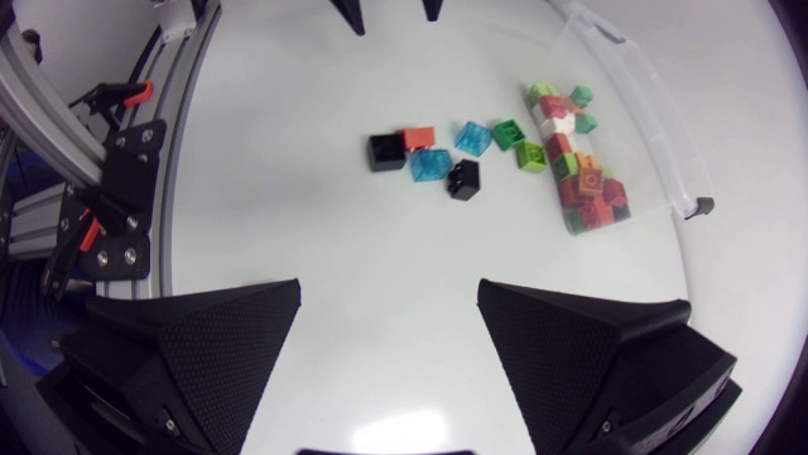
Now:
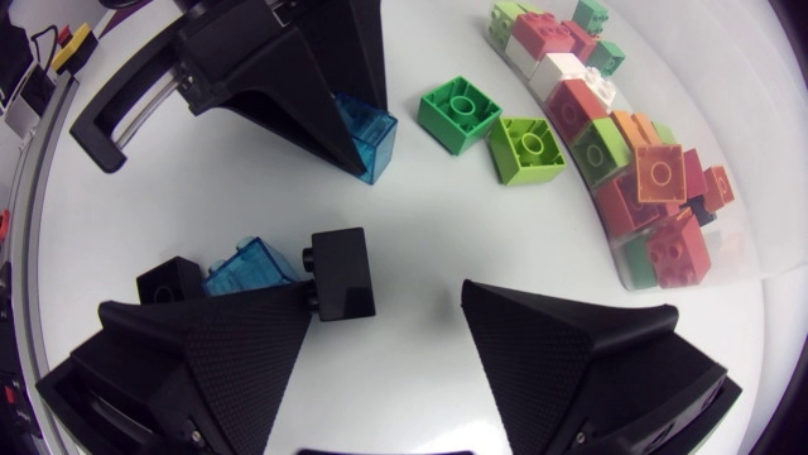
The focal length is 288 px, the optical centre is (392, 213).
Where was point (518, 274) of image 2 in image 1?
[521, 204]
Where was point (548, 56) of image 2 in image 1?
[552, 118]
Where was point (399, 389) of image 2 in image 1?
[475, 233]
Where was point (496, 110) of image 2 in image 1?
[523, 137]
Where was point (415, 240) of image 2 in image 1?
[485, 178]
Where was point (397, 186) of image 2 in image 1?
[480, 156]
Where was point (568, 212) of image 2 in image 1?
[545, 189]
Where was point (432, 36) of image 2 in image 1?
[498, 91]
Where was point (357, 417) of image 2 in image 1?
[458, 242]
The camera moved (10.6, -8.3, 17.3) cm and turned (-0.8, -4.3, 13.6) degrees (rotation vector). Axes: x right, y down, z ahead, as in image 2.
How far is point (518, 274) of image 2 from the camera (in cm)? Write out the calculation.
Match in image 1: (521, 204)
Lens distortion: too large to triangulate
Depth by eye: about 13.0 cm
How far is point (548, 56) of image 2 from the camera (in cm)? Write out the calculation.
Match in image 1: (552, 118)
Lens distortion: too large to triangulate
Depth by eye: about 14.3 cm
